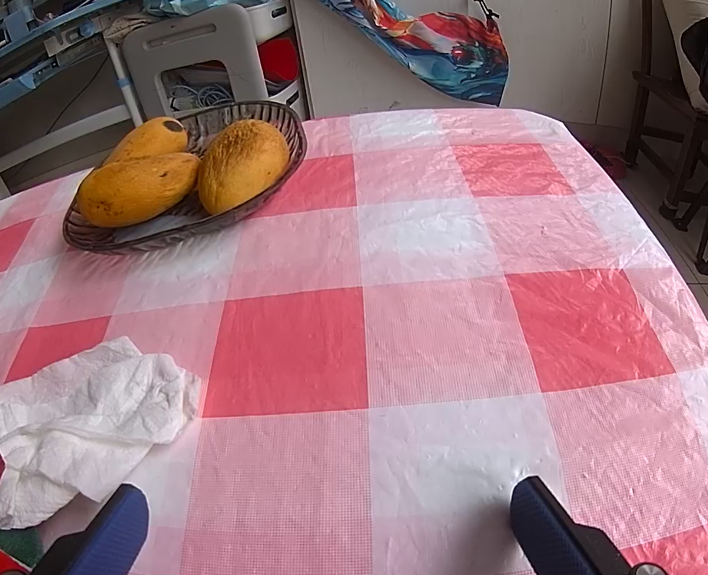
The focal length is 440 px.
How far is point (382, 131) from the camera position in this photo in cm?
26.8

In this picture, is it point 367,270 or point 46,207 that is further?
point 46,207

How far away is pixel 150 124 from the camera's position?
245mm

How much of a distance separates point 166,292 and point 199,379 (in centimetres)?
5.4

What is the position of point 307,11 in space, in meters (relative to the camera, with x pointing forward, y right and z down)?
(0.847, -0.091, -0.630)

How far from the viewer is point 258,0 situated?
782 millimetres

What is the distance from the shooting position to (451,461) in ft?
0.383

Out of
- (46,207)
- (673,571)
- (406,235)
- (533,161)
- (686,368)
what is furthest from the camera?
(46,207)

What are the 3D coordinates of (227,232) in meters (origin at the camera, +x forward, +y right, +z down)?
(0.208, -0.061, -0.028)

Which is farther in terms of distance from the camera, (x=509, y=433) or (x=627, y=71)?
(x=627, y=71)

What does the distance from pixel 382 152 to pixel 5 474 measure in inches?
9.44

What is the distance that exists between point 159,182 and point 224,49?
800 mm

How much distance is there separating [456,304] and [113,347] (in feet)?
0.443

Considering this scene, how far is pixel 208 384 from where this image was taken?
5.70 inches

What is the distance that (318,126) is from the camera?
0.928 feet

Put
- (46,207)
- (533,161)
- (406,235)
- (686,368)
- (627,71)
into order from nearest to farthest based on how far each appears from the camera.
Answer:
(686,368) < (406,235) < (533,161) < (46,207) < (627,71)

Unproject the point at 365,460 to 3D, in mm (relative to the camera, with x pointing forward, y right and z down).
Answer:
(120, 4, 49)

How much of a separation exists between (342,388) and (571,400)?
75 mm

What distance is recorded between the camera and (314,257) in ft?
0.614

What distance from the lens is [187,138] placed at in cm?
25.6

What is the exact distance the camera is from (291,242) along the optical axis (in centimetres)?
19.6

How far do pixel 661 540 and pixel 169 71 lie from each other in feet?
3.771

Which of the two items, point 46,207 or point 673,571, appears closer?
point 673,571
